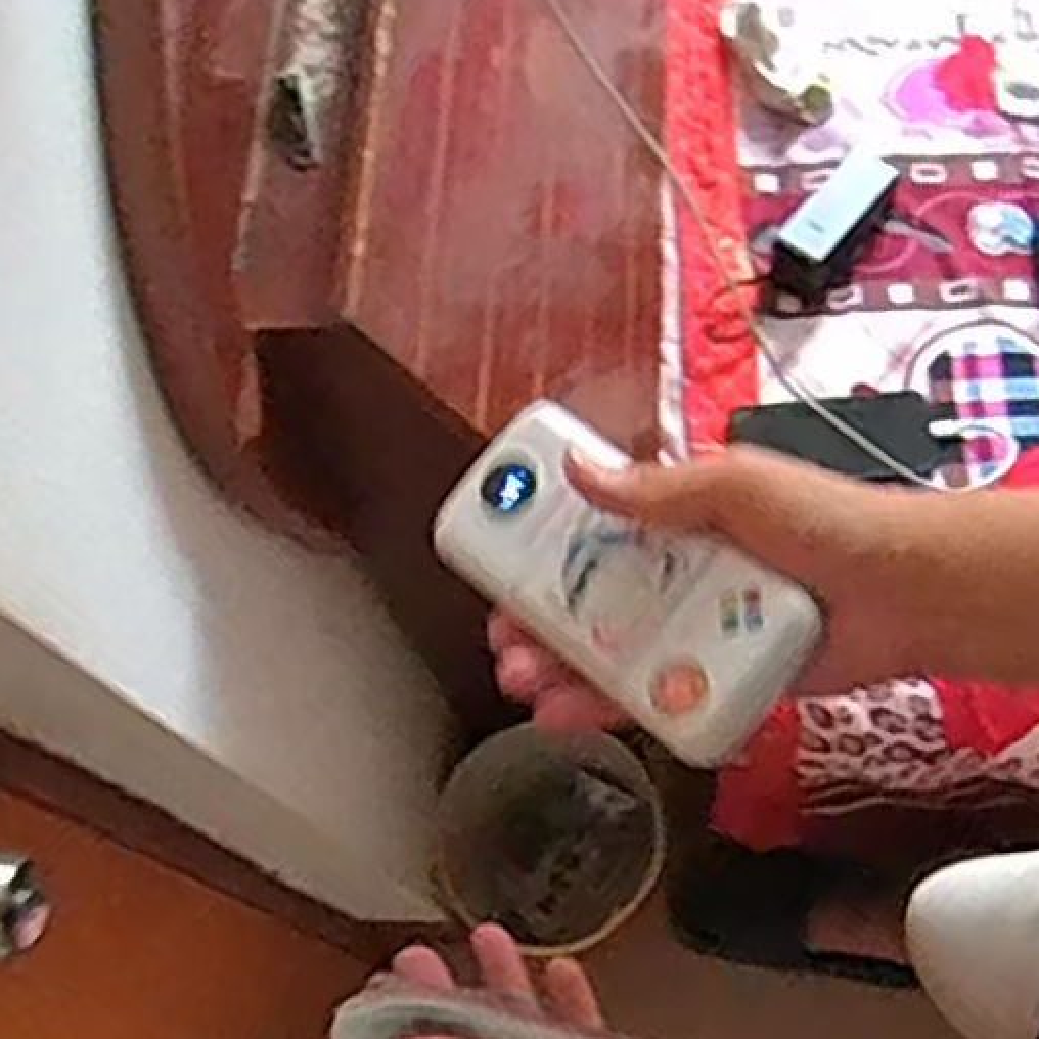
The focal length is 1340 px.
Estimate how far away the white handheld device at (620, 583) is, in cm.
46.9
